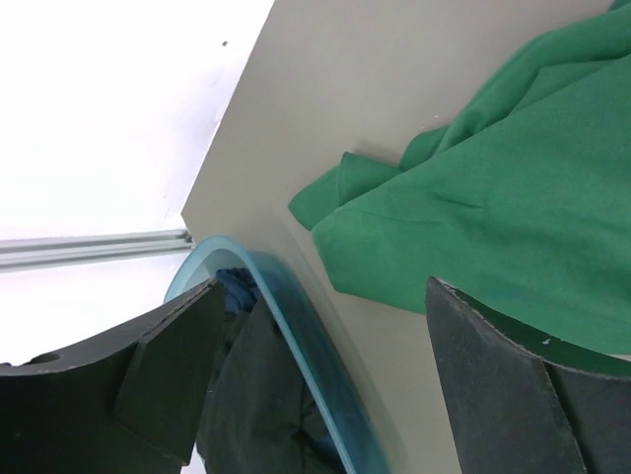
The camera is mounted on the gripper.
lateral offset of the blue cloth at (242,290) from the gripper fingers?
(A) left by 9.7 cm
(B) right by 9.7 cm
A

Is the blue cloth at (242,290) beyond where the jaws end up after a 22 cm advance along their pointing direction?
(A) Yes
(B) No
B

